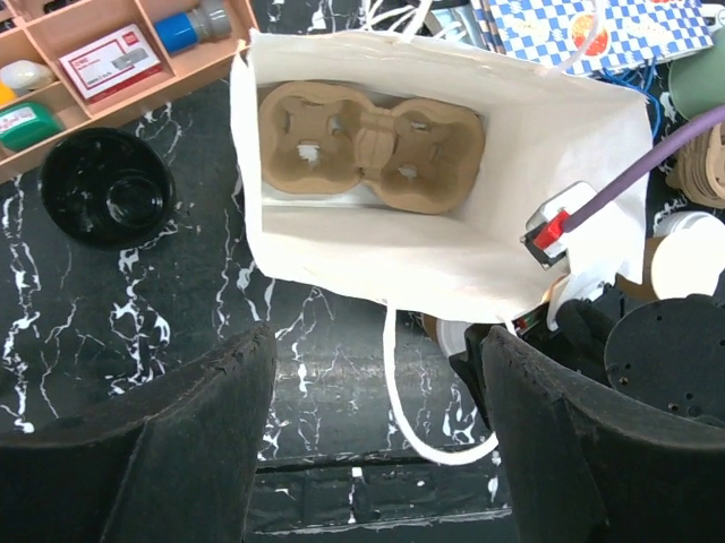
The estimated depth of the point at <603, 320> from the camera is 10 inches.
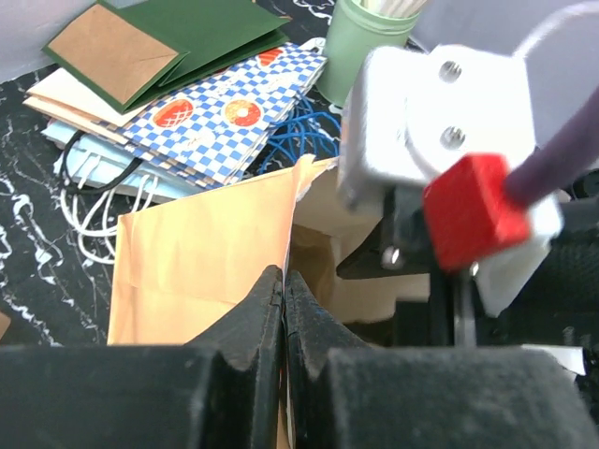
The estimated depth of the point at <263, 336> from the camera is 3 inches.
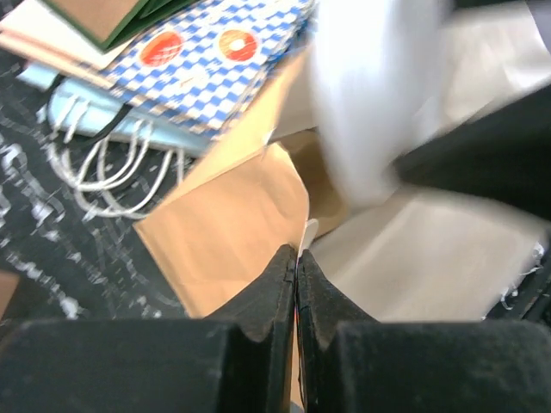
The estimated depth of the point at <526, 106> from the camera is 3 inches.
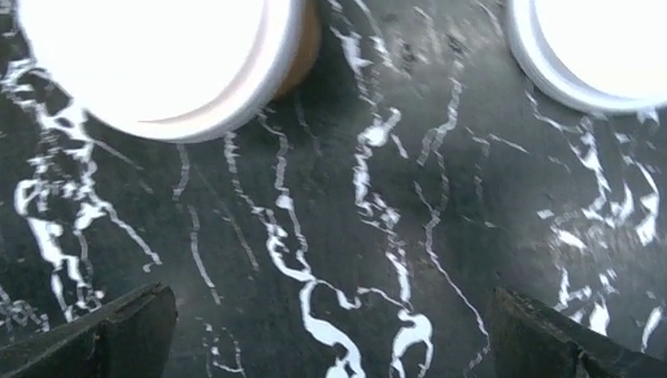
The estimated depth of the point at <642, 270> from the camera is 10 inches.
